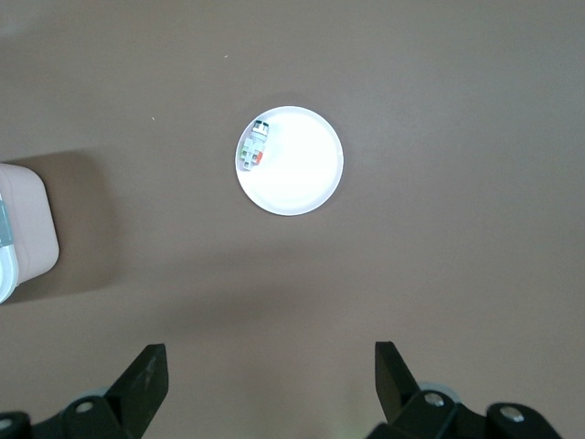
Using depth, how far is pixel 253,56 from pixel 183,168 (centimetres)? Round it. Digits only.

23

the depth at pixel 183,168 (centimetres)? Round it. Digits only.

63

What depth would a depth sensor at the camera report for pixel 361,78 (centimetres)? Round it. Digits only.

60

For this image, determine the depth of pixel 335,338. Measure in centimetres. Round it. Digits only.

65

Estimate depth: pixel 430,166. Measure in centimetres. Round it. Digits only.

62

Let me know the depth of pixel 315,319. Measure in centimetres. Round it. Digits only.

65

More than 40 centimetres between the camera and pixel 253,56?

yes

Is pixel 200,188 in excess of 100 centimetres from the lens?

no

